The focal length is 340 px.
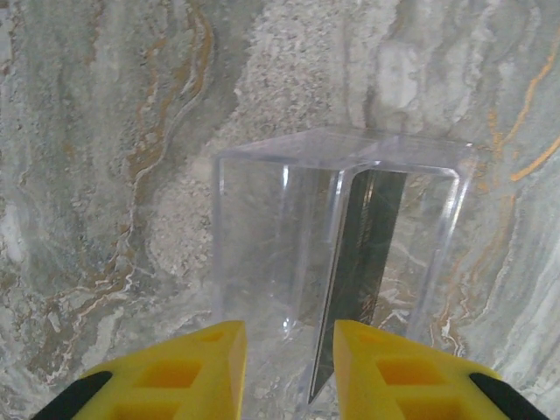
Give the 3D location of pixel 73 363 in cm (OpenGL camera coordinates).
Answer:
(-14.7, -10.7, -23.6)

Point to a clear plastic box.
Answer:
[336,149]

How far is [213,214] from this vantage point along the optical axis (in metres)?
0.170

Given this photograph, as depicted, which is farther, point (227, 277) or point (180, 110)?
point (227, 277)

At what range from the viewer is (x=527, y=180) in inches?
5.30

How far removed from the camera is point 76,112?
0.542 ft

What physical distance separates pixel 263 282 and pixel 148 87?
0.354 feet

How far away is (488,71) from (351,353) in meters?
0.114

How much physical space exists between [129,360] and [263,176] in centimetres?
10.2

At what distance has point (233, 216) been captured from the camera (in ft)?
0.550

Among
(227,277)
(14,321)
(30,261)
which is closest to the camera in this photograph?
(227,277)

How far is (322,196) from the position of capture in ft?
0.504

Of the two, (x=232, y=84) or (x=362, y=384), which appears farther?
(x=232, y=84)

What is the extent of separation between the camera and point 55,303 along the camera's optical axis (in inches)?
8.57

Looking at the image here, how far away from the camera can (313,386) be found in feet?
0.642

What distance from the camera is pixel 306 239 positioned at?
163 millimetres

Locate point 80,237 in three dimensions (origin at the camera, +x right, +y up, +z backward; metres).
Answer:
(-0.115, -0.015, -0.193)

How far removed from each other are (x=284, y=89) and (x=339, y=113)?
0.024 metres
